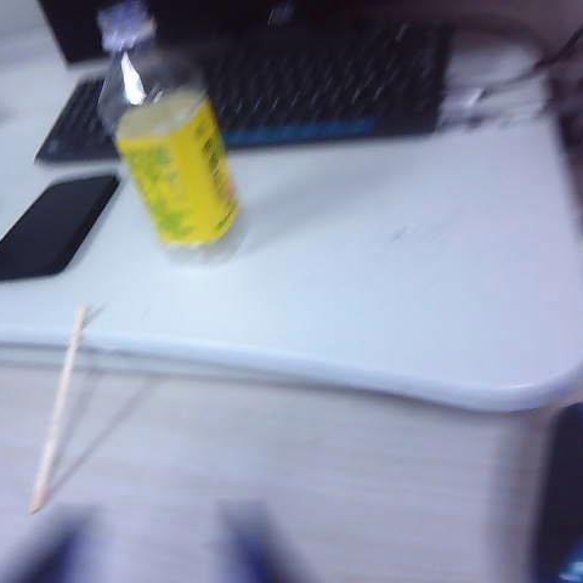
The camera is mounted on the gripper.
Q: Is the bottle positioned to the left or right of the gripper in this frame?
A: Left.
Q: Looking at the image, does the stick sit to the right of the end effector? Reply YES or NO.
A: NO.
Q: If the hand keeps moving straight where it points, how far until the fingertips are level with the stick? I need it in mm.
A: About 220 mm.
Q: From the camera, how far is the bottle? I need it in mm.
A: About 327 mm.
